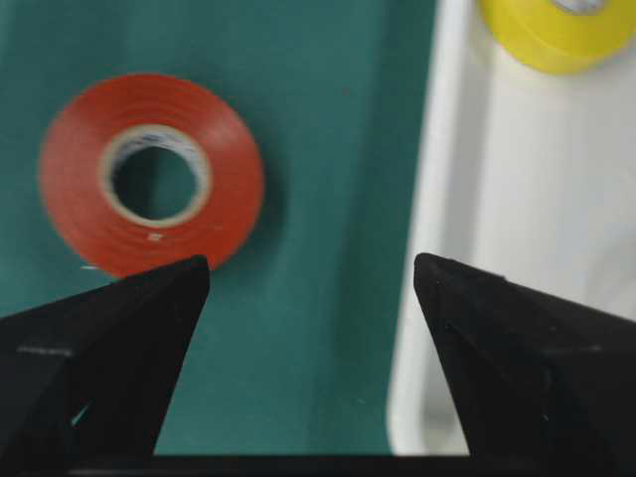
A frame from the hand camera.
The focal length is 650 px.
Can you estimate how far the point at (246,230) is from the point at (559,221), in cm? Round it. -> It comes to 14cm.
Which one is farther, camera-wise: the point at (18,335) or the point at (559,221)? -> Farther: the point at (559,221)
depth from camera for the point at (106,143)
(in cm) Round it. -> 22cm, roughly.
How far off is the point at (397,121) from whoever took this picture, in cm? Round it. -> The point at (397,121) sits about 27cm away.
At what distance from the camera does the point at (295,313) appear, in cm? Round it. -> Around 25cm.
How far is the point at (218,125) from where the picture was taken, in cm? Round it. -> It's 23cm away.
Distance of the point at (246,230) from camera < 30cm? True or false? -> true
